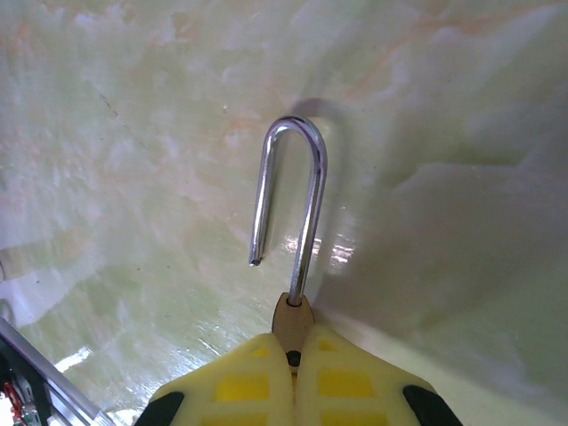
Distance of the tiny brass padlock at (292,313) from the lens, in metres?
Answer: It's 0.104 metres away.
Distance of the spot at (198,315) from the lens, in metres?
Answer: It's 0.152 metres away.
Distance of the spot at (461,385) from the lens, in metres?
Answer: It's 0.090 metres away.
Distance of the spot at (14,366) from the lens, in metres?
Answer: It's 0.357 metres away.
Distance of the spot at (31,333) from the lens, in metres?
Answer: It's 0.314 metres away.
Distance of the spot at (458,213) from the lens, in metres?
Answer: It's 0.080 metres away.
